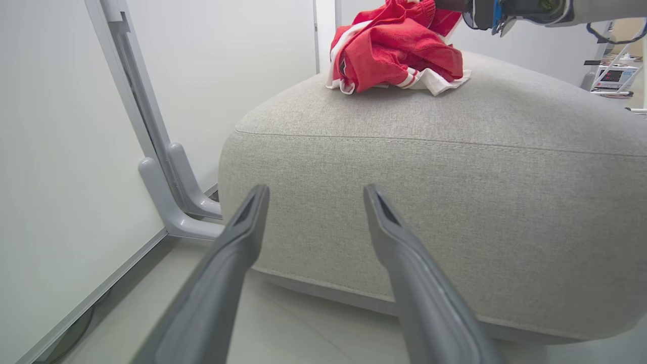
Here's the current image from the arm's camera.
Any idea how far the grey seat near (429, 192) is from the spot at pixel (179, 189)? Looks like 0.558 m.
Any idea how far the spot at pixel (304, 245) is from the spot at pixel (332, 306)? Looks like 0.197 m.
Any idea how far the spot at pixel (207, 101) is from the spot at pixel (366, 177)? Looks like 0.549 m.
Any idea how far the spot at pixel (309, 255) is from the spot at pixel (71, 102)? Looks like 0.429 m.
Which has the larger depth value, the spot at pixel (304, 245) or the grey seat near (429, 192)? The spot at pixel (304, 245), I'd say.
